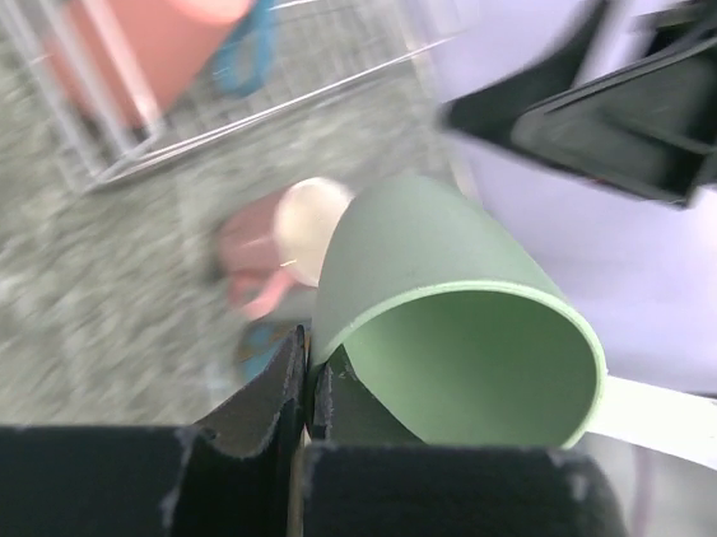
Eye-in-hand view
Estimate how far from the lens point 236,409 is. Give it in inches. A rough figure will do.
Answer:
3 inches
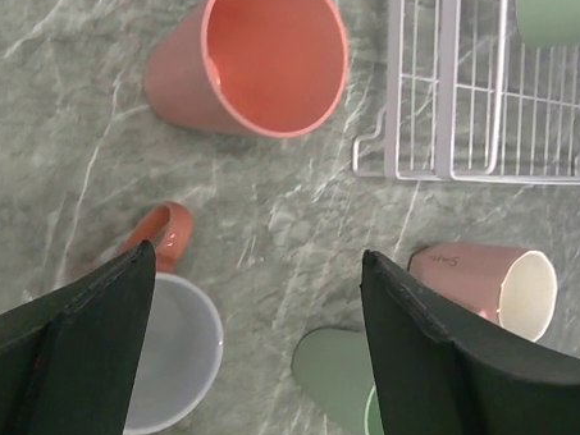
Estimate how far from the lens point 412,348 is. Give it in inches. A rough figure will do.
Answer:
4 inches
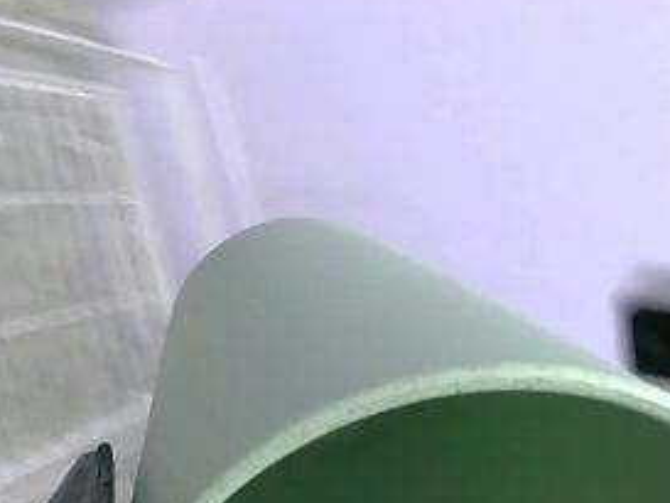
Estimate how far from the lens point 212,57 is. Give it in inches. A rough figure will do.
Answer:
37 inches
